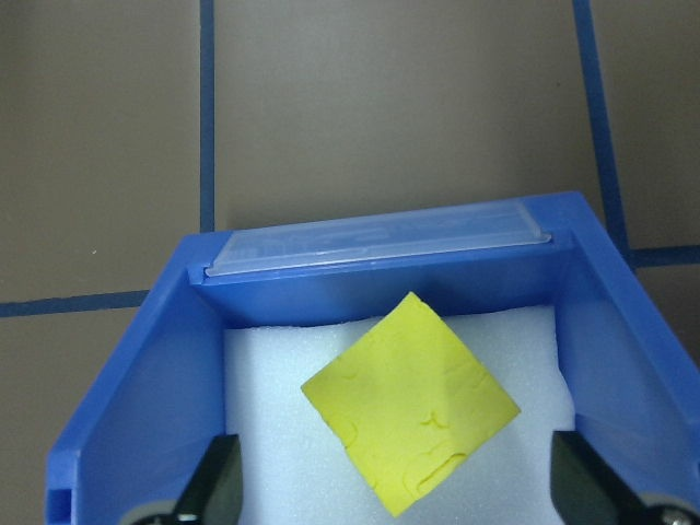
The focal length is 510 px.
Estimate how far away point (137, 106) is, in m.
0.338
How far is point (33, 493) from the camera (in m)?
0.304
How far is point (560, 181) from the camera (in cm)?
28.6
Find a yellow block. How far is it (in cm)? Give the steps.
Pixel: (409, 401)
Endpoints: (355, 343), (459, 464)
Apparent size = √((459 - 355)² + (464 - 343)²) = 160 px
Actual size ≈ 5.8 cm
Depth = focal length × actual size / apparent size = 510 × 5.8 / 160 = 18.5 cm
